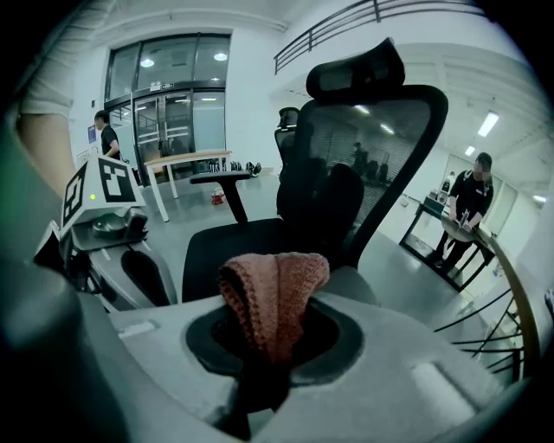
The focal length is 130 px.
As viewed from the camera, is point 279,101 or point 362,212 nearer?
point 362,212

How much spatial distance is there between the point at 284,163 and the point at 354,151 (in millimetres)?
1296

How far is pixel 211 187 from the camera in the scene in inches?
99.21

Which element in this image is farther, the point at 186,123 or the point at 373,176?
the point at 186,123

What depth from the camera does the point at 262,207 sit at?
1820mm

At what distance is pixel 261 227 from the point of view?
59.1 cm

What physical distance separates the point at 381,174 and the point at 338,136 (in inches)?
7.19

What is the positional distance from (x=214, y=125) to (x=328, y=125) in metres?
3.98

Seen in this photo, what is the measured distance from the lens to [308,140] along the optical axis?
427mm

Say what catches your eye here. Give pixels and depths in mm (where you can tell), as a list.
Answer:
- office chair [346, 173]: 306 mm
- cloth [276, 294]

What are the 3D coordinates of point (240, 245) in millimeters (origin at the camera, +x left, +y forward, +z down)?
(146, 479, 83)

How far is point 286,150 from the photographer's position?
1.32 m

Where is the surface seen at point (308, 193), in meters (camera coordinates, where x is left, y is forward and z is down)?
(-0.101, 0.433, -0.102)

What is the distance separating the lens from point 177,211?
1.59m

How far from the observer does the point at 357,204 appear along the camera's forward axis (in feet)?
0.92

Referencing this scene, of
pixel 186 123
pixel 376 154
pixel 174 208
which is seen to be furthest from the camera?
pixel 186 123

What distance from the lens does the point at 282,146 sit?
1330 mm

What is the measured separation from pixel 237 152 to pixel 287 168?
3.59 meters
